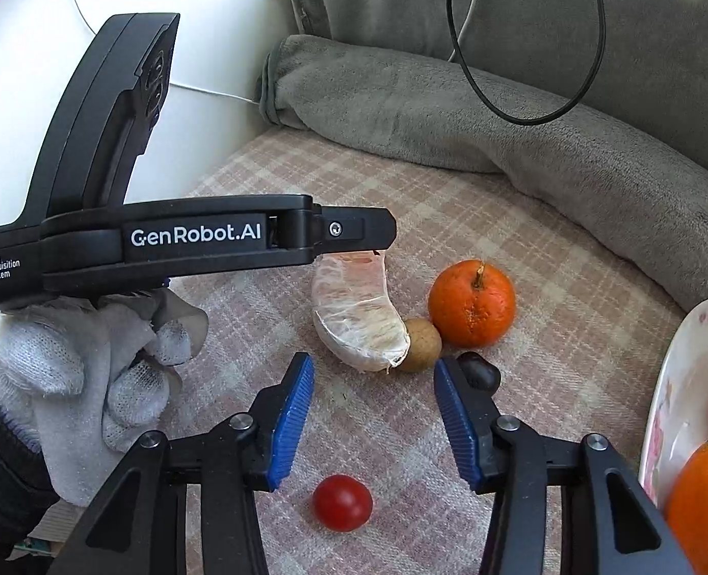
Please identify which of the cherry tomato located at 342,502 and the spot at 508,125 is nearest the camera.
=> cherry tomato located at 342,502
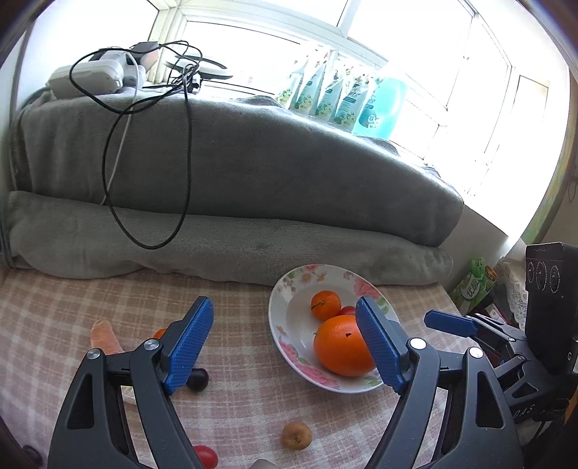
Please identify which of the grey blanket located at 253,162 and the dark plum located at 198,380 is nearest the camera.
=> dark plum
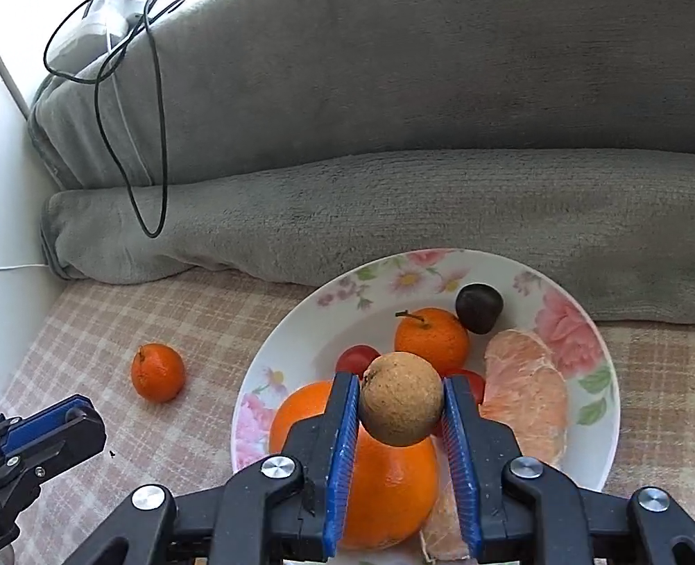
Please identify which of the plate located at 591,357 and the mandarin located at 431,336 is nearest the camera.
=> plate
